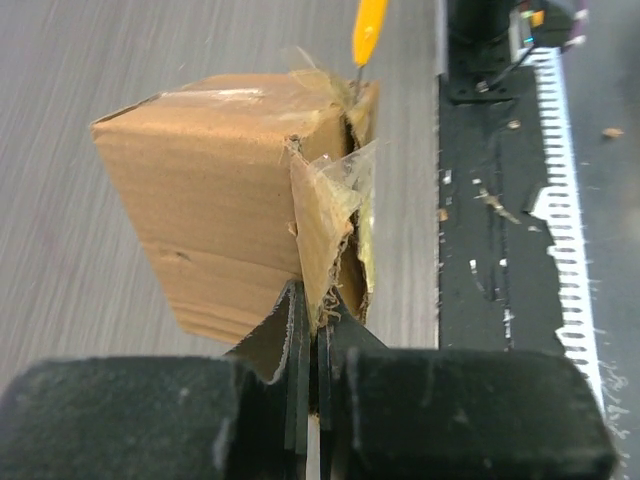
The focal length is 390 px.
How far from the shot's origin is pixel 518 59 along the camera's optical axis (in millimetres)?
423

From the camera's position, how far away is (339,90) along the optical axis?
0.483 feet

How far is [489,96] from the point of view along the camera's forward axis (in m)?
0.41

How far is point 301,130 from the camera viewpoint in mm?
115

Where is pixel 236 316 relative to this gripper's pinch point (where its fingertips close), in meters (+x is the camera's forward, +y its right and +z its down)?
(0.025, -0.034, 0.015)

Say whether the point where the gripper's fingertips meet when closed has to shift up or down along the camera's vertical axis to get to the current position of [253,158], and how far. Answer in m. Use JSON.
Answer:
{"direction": "up", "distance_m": 0.043}

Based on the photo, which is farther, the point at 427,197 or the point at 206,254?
the point at 427,197

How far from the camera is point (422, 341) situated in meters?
0.35

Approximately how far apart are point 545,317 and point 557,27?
1.075ft

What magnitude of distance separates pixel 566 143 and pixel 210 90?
0.37 m

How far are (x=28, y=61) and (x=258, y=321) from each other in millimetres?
615

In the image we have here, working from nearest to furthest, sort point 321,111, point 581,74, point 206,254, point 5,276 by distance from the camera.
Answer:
point 321,111, point 206,254, point 581,74, point 5,276

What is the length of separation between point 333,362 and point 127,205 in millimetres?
119

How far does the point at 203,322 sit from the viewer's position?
188 mm

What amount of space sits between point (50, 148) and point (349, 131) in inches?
19.89

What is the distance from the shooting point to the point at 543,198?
1.219 feet

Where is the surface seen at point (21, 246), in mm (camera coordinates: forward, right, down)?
(450, -347, 5)

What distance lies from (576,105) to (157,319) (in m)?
0.48

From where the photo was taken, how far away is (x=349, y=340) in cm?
8.9

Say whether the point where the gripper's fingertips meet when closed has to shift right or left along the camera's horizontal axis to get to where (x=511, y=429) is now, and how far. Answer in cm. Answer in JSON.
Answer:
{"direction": "right", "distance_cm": 1.8}

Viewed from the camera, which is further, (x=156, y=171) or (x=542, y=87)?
(x=542, y=87)

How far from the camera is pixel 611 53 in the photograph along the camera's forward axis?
41.0cm

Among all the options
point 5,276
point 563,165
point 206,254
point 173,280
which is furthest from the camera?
point 5,276

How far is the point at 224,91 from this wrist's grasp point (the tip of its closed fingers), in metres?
0.09

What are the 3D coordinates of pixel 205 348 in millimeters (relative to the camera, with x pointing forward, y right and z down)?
(378, -111, 103)

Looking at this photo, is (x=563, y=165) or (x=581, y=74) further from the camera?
(x=581, y=74)

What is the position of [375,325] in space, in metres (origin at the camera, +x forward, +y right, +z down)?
(0.360, 0.050, 0.076)
